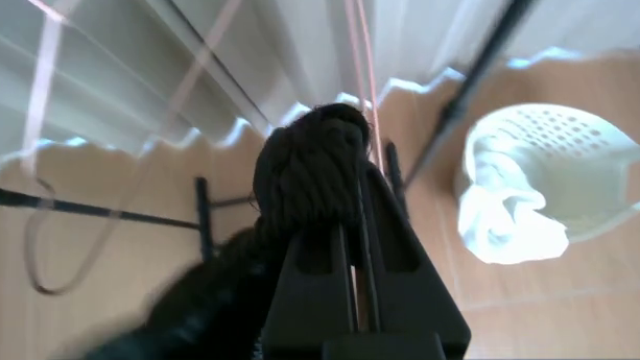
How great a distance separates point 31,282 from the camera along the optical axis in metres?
1.391

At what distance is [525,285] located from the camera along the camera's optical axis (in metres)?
1.146

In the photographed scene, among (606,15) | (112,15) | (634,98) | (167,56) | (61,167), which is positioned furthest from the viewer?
(61,167)

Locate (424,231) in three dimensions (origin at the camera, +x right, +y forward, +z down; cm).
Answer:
(37.6, 122.6, 18.3)

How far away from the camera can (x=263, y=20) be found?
2.663 ft

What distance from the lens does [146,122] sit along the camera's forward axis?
118.4 centimetres

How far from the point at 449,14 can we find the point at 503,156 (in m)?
0.573

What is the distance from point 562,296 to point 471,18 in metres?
0.940

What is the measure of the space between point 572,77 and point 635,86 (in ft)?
0.683

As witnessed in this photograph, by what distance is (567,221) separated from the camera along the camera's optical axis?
3.232 feet

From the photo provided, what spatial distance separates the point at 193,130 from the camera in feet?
4.559

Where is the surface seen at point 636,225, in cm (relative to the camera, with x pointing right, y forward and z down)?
(106.5, 113.9, 15.5)

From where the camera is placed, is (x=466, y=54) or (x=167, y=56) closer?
(x=167, y=56)

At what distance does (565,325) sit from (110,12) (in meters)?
1.536

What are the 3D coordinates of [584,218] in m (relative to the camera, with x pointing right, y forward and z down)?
(0.743, 0.952, 0.109)

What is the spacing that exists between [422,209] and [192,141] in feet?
3.143

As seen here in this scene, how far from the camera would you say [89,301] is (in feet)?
4.378

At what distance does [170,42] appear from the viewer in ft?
2.734

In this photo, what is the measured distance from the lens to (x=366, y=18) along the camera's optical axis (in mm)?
870

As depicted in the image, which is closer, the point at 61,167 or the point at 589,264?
the point at 589,264

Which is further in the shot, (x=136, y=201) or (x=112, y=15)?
(x=136, y=201)

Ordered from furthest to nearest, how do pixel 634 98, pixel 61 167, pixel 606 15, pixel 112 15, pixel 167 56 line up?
1. pixel 61 167
2. pixel 634 98
3. pixel 606 15
4. pixel 167 56
5. pixel 112 15

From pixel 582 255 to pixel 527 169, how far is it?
333 mm
